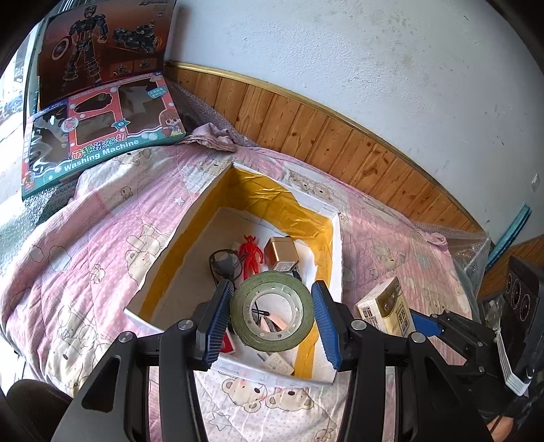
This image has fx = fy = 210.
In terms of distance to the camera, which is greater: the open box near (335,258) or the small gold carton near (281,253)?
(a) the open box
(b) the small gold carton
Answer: b
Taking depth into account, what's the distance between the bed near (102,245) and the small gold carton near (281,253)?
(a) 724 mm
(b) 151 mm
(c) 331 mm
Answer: c
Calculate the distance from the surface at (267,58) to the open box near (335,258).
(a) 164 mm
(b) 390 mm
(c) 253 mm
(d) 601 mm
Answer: d
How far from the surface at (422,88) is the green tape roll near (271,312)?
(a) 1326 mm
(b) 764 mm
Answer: b
